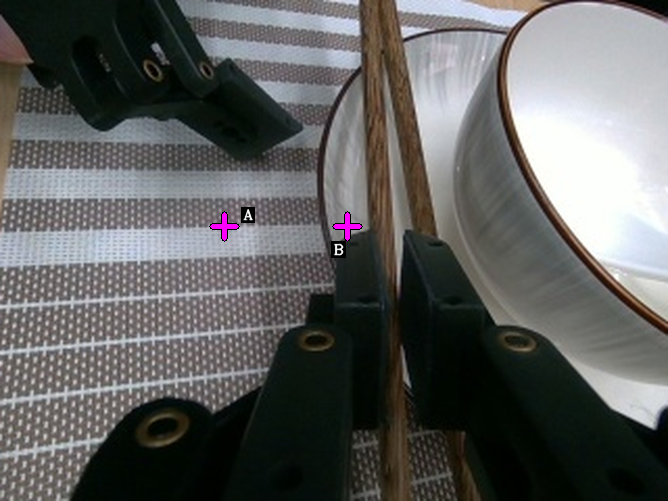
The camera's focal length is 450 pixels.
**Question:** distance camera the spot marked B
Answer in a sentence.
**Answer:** It's roughly 5.5 inches from the lens.

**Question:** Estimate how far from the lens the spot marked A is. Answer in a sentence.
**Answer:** Its depth is about 6.0 inches.

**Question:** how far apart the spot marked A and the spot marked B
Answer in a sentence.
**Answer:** They're about 1.7 inches apart.

